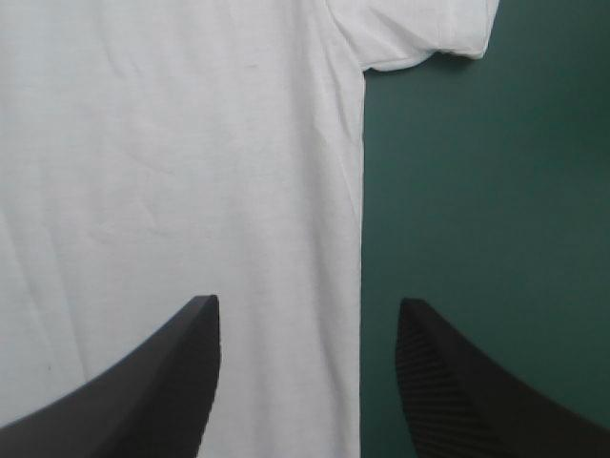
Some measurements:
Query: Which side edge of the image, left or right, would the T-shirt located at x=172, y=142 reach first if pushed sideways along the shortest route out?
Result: Left
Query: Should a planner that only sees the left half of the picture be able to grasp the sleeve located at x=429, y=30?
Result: No
